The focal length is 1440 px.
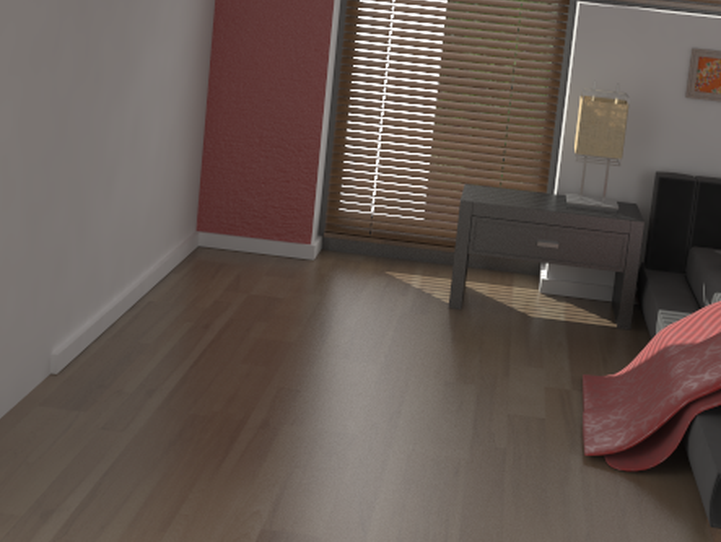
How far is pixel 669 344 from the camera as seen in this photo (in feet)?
15.0

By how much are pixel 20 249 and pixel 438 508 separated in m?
1.32

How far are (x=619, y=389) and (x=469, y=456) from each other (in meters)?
0.81

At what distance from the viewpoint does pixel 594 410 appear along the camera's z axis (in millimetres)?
4407

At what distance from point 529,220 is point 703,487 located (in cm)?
197

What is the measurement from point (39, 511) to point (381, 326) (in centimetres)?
204

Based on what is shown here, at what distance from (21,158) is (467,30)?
8.86 feet

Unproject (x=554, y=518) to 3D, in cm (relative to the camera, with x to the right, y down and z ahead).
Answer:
(49, 62, 366)

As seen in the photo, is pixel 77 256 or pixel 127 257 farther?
pixel 127 257

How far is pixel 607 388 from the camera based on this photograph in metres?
4.69

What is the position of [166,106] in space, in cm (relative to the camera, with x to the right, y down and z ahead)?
(-72, -62, 538)

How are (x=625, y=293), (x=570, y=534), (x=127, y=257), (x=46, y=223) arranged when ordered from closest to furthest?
(x=570, y=534) < (x=46, y=223) < (x=127, y=257) < (x=625, y=293)

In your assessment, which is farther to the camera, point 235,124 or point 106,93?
point 235,124

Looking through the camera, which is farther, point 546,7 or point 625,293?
point 546,7

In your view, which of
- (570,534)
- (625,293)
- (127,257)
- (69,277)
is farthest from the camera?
(625,293)

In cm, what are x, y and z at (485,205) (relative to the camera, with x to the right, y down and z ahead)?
(48, -25, 549)

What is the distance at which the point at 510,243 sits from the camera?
5.51 m

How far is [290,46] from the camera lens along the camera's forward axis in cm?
598

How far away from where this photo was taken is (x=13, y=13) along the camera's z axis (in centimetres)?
363

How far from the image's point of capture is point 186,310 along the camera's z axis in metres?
5.20

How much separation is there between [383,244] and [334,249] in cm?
22

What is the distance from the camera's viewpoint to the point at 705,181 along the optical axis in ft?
18.5

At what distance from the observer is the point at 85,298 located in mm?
4644
